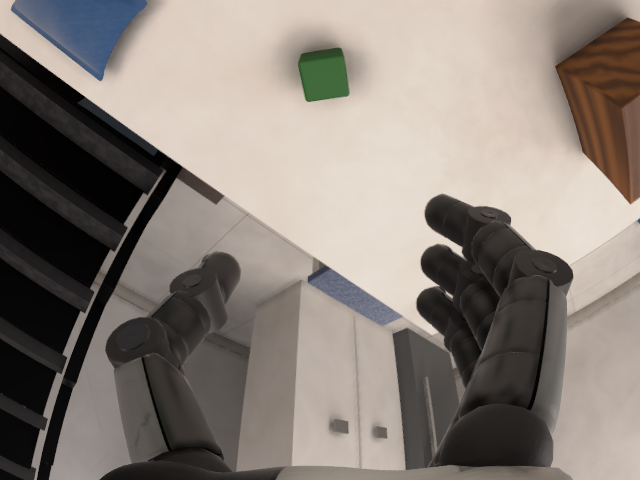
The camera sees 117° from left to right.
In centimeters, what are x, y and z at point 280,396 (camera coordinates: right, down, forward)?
(-19.5, 77.2, 141.3)

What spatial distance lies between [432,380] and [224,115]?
2375 millimetres

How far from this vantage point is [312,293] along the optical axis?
1848mm

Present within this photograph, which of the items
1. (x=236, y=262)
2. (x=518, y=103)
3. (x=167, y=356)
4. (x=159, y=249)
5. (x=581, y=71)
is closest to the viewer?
(x=167, y=356)

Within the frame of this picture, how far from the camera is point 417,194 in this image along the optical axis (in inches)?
18.79

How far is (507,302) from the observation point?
0.202 feet

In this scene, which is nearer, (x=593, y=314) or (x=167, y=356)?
(x=167, y=356)

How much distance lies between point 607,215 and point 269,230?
139.3cm

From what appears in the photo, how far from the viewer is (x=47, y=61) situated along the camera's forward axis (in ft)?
0.95

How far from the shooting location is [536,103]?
34.8cm

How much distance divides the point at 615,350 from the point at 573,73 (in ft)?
9.86

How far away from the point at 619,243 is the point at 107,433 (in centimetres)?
373.5

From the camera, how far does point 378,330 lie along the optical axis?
218.2 cm

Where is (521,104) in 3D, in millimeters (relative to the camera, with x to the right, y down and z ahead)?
(285, -192, 353)

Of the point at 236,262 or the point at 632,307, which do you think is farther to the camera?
the point at 632,307

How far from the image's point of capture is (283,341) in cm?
164.1

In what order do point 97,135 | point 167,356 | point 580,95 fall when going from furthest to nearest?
point 97,135 > point 580,95 > point 167,356

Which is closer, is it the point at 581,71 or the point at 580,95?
the point at 581,71

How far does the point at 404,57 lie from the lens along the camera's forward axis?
327 mm

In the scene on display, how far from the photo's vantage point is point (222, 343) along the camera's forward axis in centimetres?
237.2

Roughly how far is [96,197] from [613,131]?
4.357 ft

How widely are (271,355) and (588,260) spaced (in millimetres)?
2304

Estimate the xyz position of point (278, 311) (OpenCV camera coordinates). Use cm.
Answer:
(-24.8, 42.7, 183.7)
